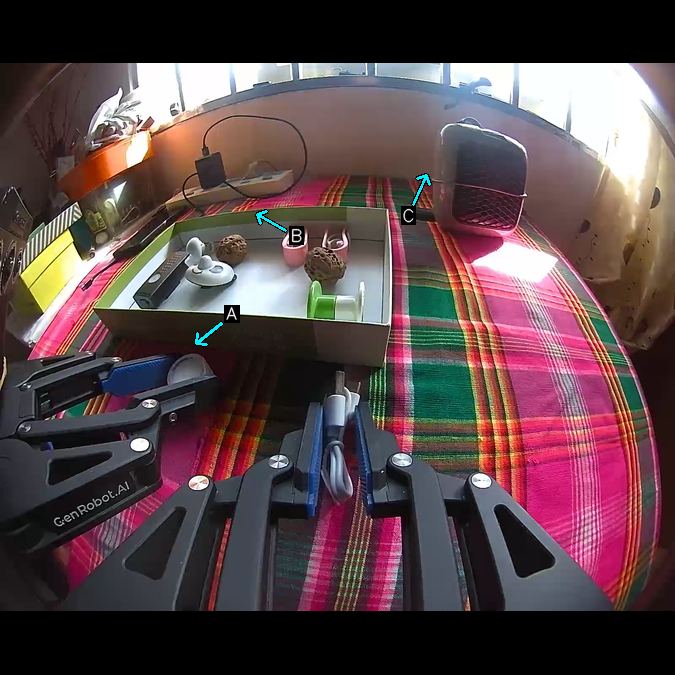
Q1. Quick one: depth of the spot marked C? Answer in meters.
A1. Estimated at 0.400 m.

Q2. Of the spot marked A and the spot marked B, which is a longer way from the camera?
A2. The spot marked B is the more distant one.

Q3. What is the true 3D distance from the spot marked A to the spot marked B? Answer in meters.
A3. I get 0.146 m.

